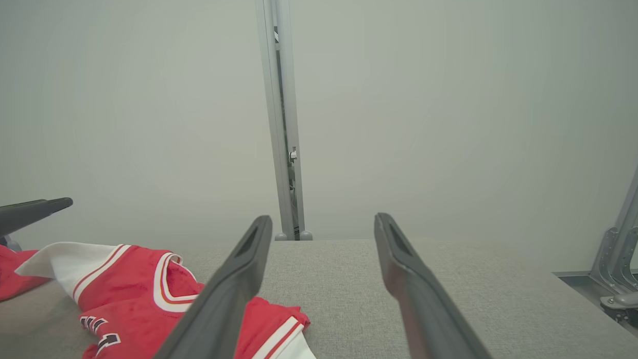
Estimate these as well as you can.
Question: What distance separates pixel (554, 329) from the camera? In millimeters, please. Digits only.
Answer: 263

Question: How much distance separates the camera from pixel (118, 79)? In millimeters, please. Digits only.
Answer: 636

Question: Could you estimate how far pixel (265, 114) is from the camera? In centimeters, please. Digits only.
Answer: 65.7

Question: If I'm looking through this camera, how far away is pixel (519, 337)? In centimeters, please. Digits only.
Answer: 25.4

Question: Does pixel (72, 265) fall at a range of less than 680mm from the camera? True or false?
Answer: true

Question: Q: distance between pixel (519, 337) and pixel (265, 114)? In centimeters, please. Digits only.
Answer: 62.4

